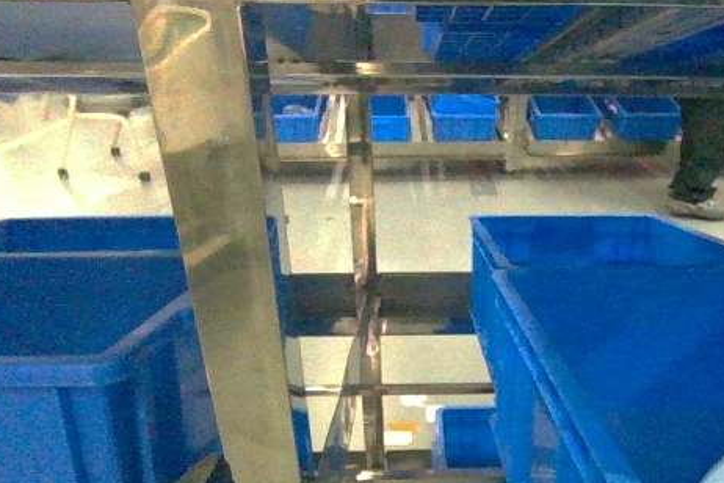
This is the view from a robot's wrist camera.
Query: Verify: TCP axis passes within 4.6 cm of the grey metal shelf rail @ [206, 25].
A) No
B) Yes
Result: A)
